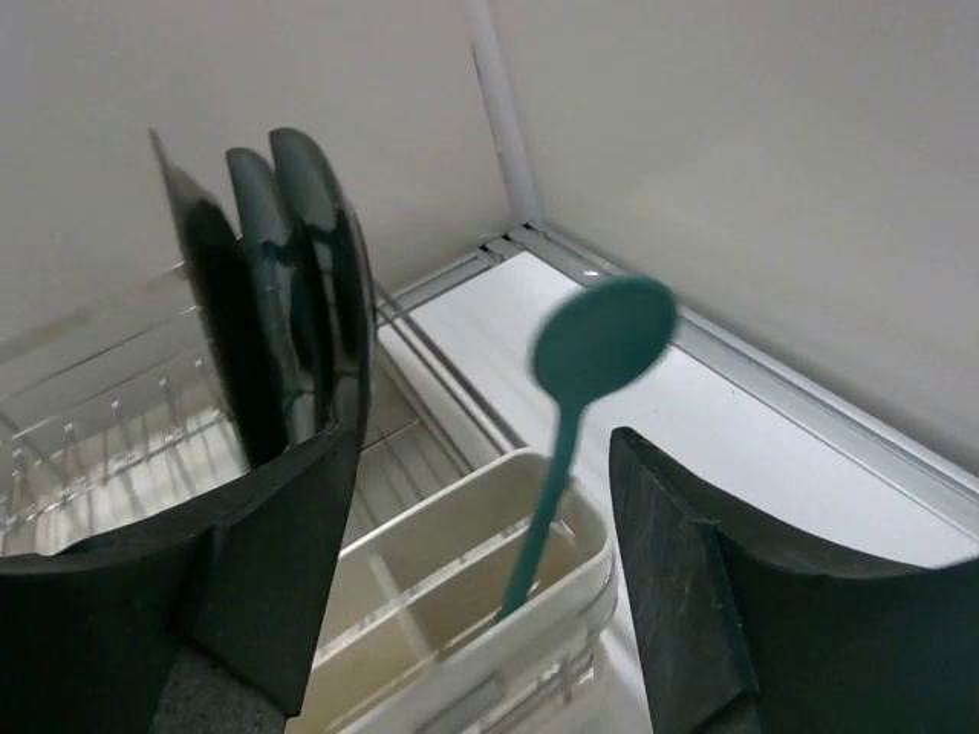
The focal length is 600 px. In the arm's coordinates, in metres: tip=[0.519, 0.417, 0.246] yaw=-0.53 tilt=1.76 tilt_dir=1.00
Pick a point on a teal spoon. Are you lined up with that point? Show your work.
Teal spoon: at (609, 332)
Spot straight below the gripper: (559, 689)
Offset right in the picture ≈ 0.035 m
Offset up in the picture ≈ 0.006 m
Picture right, in the arm's axes = (cos(yaw), sin(yaw)) = (cos(-0.53), sin(-0.53)) = (0.863, -0.506)
Picture up, in the arm's axes = (-sin(yaw), cos(yaw)) = (0.506, 0.863)
Move = offset right × picture right + offset up × picture up = 0.035 × (0.863, -0.506) + 0.006 × (0.506, 0.863) = (0.033, -0.013) m
New position = tip + move = (0.519, 0.417) + (0.033, -0.013) = (0.552, 0.404) m
Distance to move = √(0.033² + (-0.013)²) = 0.035 m
Lined up (within 0.02 m)? 0.035 ≥ 0.02, so no
